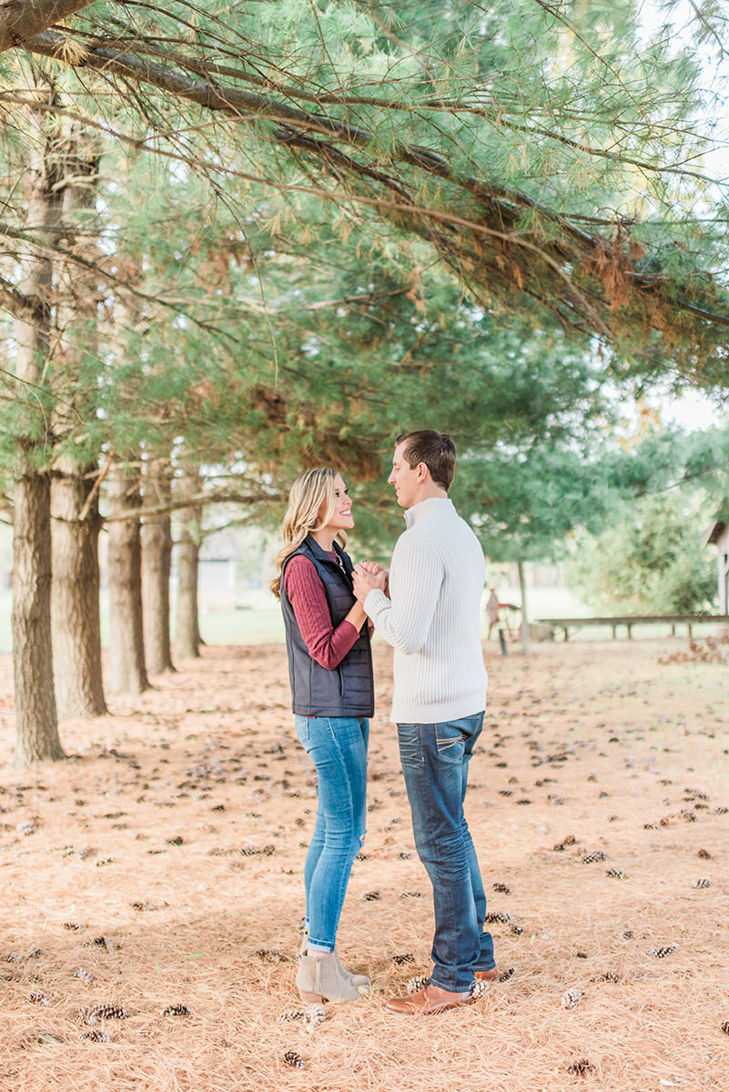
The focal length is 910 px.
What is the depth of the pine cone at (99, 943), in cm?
370.1
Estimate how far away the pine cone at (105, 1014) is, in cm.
302.0
